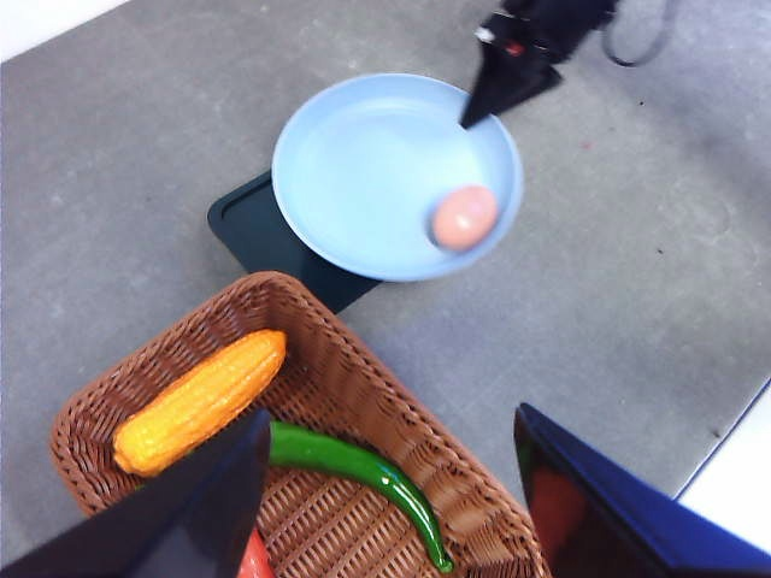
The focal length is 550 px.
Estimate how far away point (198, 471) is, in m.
0.094
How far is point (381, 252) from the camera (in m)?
0.478
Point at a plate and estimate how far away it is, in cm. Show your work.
Location: (368, 157)
Edges: (272, 177), (522, 177)
Size in pixels = 522 - 272 = 250 px
Actual size ≈ 22.0 cm
Distance from the camera = focal length * actual size / size in pixels = 550 * 22.0 / 250 = 48.4 cm
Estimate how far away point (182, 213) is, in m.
0.526
